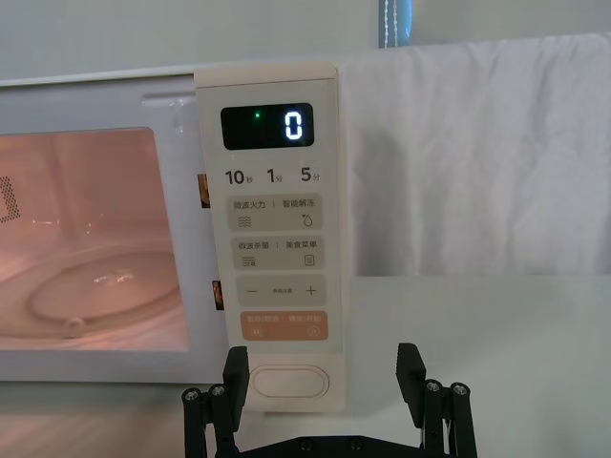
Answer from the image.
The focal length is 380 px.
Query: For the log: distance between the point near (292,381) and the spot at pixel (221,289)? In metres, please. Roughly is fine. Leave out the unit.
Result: 0.09
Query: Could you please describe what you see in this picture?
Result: A pale microwave stands on a light surface, with its control panel facing the camera and a lit interior visible on the left. A white cloth hangs to the right of it. The two black jaws of a gripper reach in from the bottom edge.
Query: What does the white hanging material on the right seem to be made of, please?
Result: It seems to be made of fabric.
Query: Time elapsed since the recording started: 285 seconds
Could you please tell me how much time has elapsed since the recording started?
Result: 285 seconds.
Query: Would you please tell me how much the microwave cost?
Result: I can't tell from the photo.
